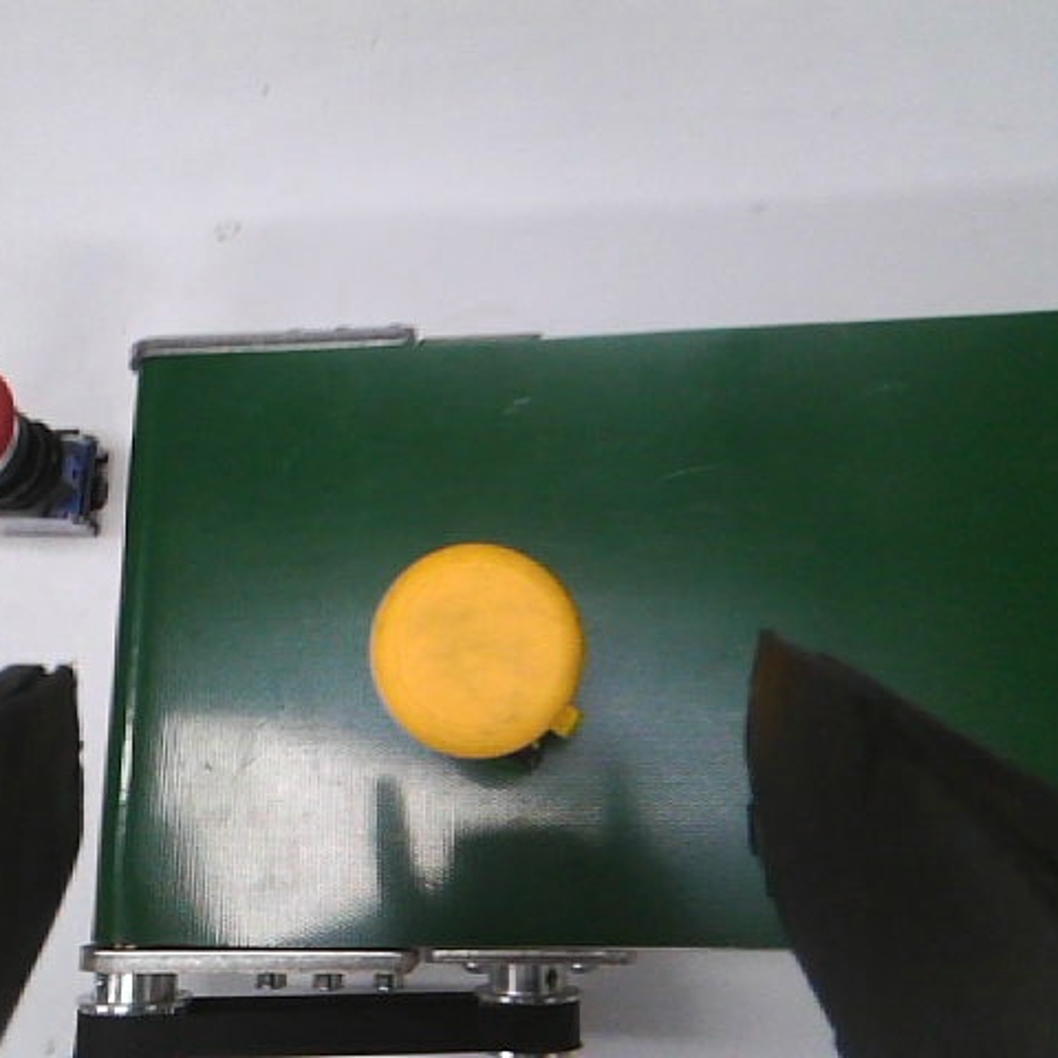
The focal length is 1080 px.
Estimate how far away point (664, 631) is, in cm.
26.3
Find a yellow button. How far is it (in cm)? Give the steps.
Position in the image: (479, 633)
Endpoints: (371, 651), (583, 651)
Apparent size = 583 − 371 = 212 px
Physical size ≈ 4.2 cm
Distance = focal length × physical size ÷ apparent size = 1080 × 4.2 ÷ 212 = 21.4 cm
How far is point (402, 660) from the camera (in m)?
0.212
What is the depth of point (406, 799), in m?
0.259
